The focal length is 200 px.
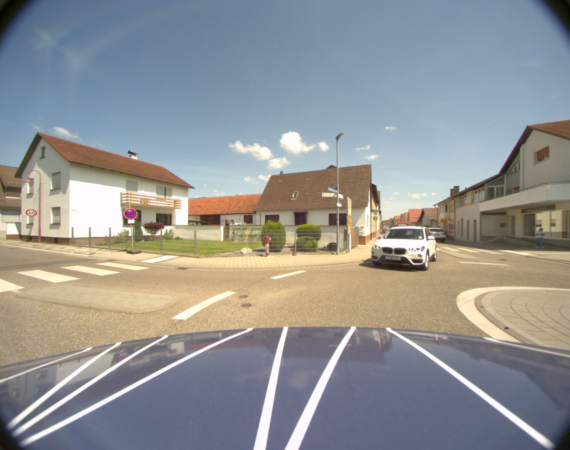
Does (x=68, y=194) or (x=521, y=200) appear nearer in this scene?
(x=68, y=194)

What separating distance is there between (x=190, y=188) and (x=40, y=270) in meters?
16.8

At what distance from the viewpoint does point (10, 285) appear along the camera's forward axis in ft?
18.4

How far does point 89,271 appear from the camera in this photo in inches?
300

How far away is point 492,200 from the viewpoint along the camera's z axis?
818 inches

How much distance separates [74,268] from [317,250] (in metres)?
11.1

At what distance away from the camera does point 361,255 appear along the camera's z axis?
11.7m

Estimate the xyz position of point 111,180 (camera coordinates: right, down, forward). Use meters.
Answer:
(-14.82, -4.00, 16.99)

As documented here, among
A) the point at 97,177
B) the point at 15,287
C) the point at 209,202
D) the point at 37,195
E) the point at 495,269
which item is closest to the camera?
the point at 15,287

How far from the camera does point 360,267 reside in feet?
27.0

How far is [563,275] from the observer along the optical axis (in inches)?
278

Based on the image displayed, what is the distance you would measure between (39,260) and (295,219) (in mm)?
17119

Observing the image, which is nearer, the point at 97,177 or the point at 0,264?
the point at 0,264

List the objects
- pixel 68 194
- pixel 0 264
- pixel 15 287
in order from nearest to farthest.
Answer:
pixel 15 287 < pixel 0 264 < pixel 68 194

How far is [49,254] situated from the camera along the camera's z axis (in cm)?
1175

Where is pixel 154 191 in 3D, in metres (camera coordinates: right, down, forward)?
(-13.33, -3.56, 20.19)

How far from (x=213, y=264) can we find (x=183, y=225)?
16872 mm

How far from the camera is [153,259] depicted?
9947mm

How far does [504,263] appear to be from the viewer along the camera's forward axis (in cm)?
931

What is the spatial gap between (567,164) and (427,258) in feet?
62.4

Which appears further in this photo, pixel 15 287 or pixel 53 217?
pixel 53 217

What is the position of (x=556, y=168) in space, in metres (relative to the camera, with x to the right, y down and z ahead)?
(21.56, -4.65, 15.97)

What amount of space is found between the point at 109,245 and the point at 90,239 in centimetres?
519
